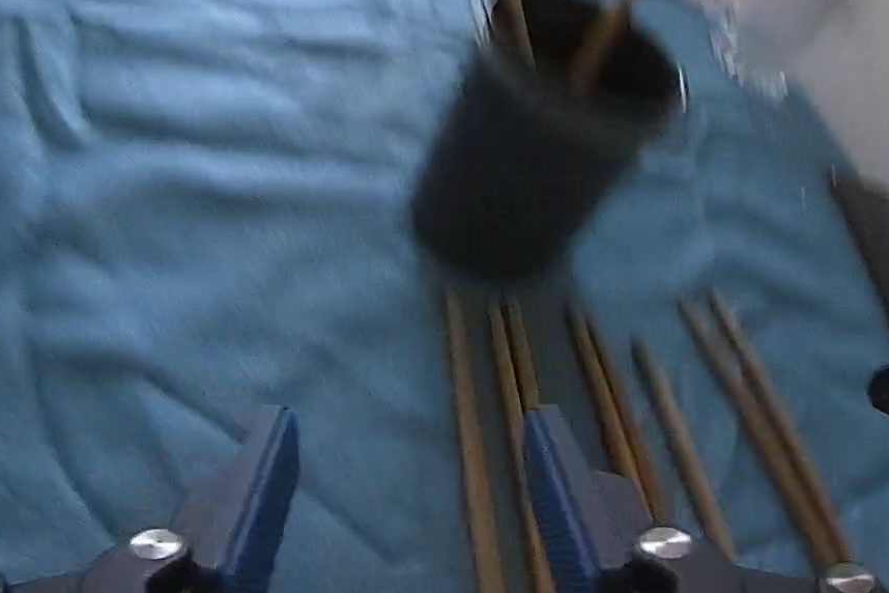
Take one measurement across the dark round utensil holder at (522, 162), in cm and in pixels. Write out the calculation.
Actual size ~ 6.5 cm
Edge pixels: (462, 79), (601, 197)
Size in pixels = sqrt((601 - 462)**2 + (197 - 79)**2) = 182 px
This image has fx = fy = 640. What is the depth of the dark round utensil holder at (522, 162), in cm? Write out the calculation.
Distance = focal length * actual size / size in pixels = 640 * 6.5 / 182 = 22.9 cm
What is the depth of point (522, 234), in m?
0.239
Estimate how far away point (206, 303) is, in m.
0.220
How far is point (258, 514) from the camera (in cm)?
8.3
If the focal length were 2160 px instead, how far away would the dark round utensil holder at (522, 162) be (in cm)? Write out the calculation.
Distance = focal length * actual size / size in pixels = 2160 * 6.5 / 182 = 77.1 cm
